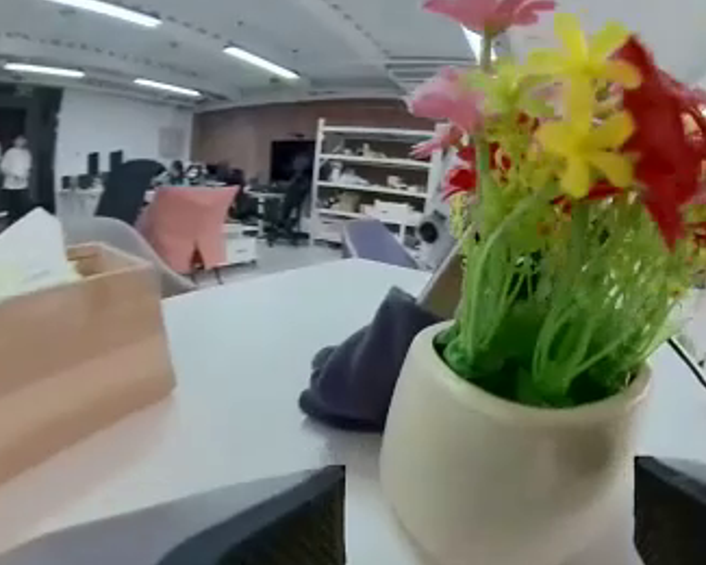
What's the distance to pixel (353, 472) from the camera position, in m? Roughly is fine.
0.16m
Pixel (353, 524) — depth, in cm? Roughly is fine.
13cm
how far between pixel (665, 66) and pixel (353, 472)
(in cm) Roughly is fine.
428cm
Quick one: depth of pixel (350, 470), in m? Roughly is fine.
0.16m
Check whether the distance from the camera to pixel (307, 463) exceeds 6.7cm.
yes
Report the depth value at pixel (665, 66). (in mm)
2015mm
